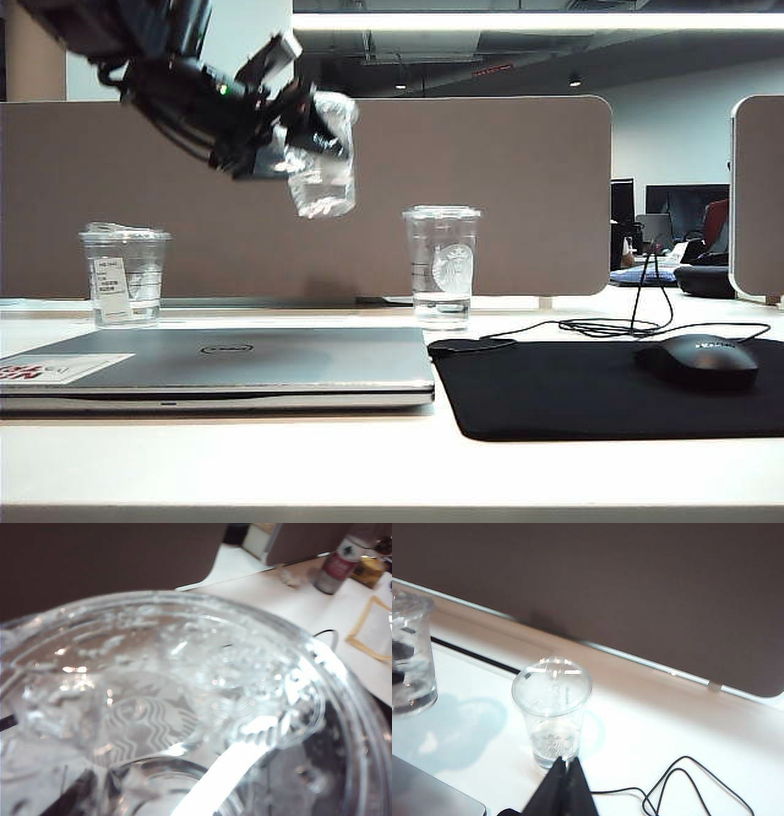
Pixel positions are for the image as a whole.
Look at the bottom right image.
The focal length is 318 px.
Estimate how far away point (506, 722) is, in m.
0.515
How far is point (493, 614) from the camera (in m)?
0.762
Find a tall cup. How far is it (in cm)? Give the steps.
Position in the image: (551, 704)
Opposite edges: (524, 721), (589, 698)
Size in pixels = sqrt((589 - 524)^2 + (721 - 698)^2) = 69 px
Physical size ≈ 8.0 cm
Depth = focal length * physical size / size in pixels = 318 * 8.0 / 69 = 36.9 cm
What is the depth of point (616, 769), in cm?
45.9
